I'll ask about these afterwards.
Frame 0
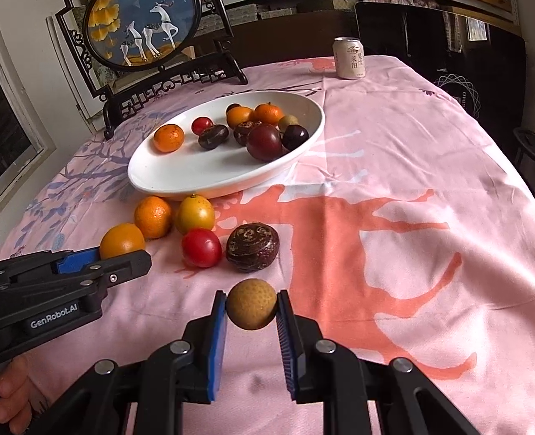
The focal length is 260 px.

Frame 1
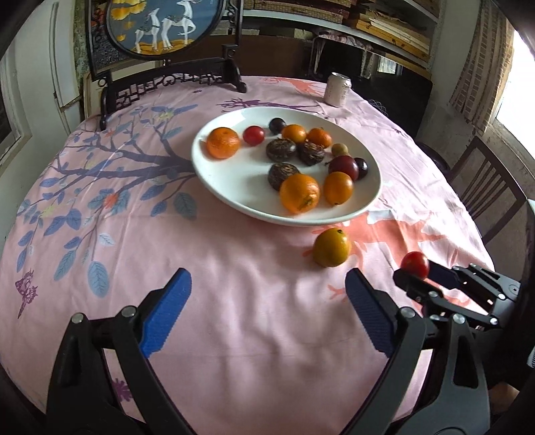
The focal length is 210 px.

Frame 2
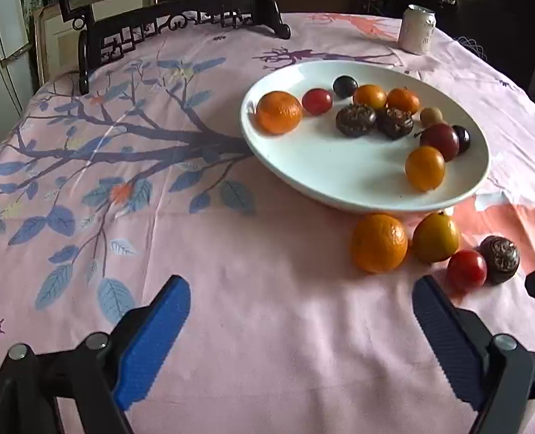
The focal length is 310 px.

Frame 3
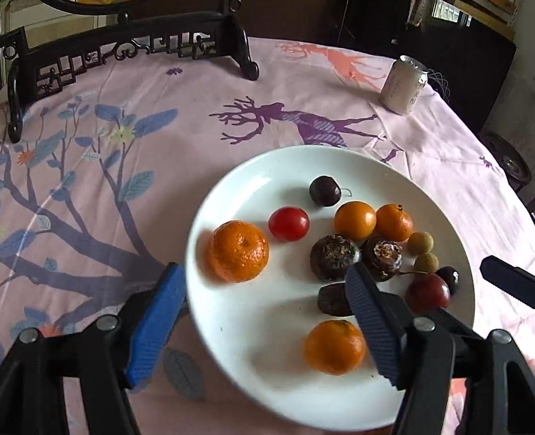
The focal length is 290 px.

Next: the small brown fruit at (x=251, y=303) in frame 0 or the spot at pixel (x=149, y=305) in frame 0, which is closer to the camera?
the small brown fruit at (x=251, y=303) in frame 0
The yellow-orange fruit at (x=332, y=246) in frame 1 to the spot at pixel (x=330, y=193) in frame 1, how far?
approximately 0.071 m
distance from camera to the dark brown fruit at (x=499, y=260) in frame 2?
approximately 0.188 m
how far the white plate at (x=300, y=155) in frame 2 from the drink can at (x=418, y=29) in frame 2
approximately 0.405 m
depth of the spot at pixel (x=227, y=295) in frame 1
approximately 0.165 m
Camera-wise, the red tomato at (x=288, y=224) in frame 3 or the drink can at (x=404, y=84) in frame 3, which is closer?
the red tomato
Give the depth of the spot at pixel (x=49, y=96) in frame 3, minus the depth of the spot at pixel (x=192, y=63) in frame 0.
-0.240 m
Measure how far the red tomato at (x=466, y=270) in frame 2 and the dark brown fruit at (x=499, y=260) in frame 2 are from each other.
approximately 0.038 m
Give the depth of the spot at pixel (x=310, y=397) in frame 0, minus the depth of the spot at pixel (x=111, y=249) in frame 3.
-0.159 m
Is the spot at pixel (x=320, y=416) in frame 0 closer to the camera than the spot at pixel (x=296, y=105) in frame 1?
yep
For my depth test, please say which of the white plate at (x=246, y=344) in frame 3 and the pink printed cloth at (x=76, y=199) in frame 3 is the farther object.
the pink printed cloth
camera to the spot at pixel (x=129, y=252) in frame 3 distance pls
approximately 0.223 m
